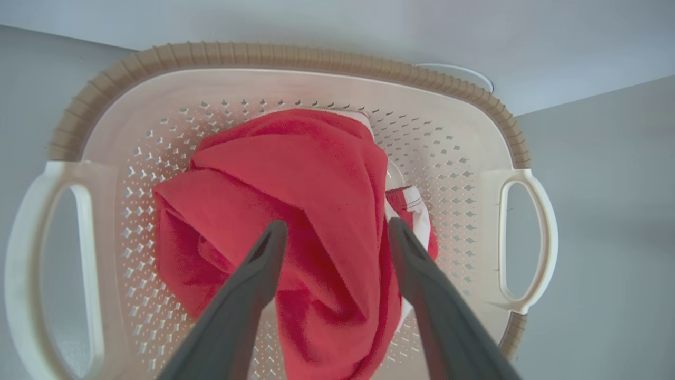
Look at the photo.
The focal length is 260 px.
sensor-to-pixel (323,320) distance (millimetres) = 132
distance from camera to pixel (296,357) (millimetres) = 133
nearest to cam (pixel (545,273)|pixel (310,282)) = pixel (310,282)
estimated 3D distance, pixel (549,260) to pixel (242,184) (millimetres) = 206
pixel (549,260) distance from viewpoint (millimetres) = 169
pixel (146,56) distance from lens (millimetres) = 128
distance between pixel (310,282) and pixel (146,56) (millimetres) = 145
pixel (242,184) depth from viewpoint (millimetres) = 149
